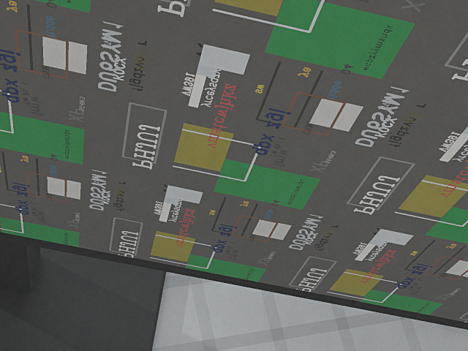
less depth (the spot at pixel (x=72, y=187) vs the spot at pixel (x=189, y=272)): spot at pixel (x=72, y=187)
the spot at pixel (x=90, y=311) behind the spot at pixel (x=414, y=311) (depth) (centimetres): 7.6
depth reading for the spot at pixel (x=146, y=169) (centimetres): 31.3
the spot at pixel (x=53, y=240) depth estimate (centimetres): 38.6
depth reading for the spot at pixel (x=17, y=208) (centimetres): 35.9
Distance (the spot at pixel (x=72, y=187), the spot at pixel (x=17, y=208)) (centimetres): 4.1
